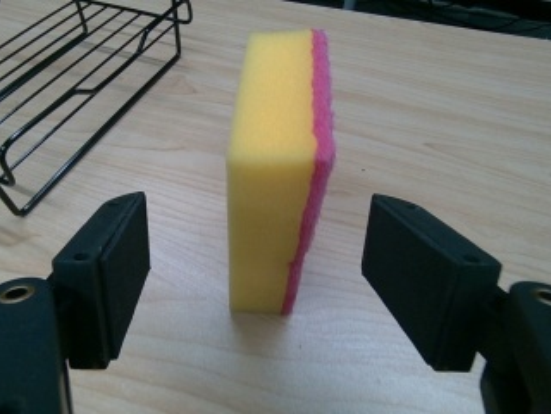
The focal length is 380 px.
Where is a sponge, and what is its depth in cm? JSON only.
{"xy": [279, 173], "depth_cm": 11.5}
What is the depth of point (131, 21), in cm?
36.8
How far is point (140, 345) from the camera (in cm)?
17.9
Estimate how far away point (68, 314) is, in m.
0.069
